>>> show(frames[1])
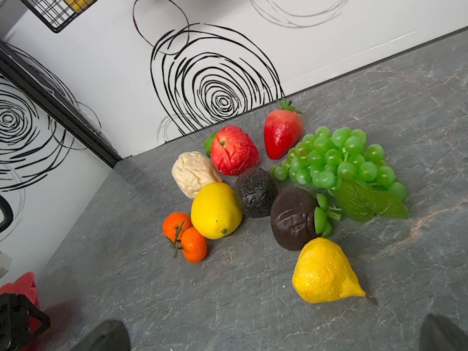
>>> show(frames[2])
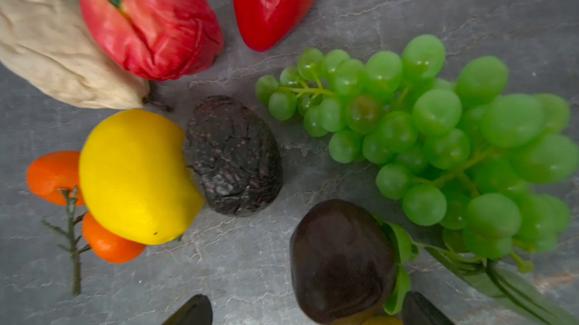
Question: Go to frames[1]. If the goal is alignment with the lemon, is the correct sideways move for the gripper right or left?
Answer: Right

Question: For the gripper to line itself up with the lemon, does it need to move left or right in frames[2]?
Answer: Left

